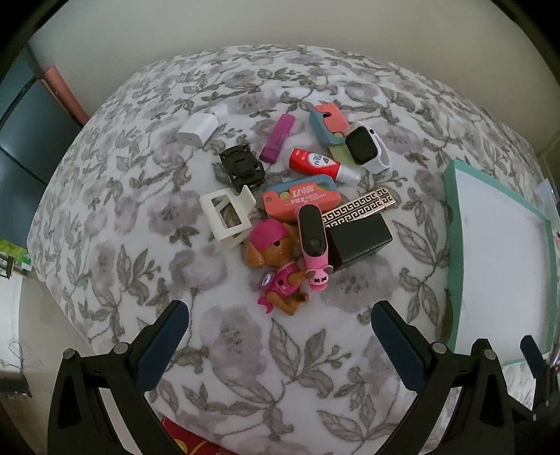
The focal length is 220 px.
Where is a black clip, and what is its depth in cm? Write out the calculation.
Position in the image: (242, 168)
Opposite edges: (226, 174), (258, 160)
Apparent size = sqrt((258 - 226)^2 + (174 - 160)^2) = 35 px
True size: about 3.4 cm
Distance = focal length * true size / apparent size = 220 * 3.4 / 35 = 21.4 cm
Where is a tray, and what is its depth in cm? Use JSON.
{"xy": [452, 245], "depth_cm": 17.2}
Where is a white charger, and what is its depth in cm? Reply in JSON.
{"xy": [198, 130], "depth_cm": 23.0}
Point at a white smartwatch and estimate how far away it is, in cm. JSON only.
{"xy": [368, 147], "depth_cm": 18.4}
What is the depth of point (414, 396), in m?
0.135
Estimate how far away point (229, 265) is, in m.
0.197
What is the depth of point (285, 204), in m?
0.189
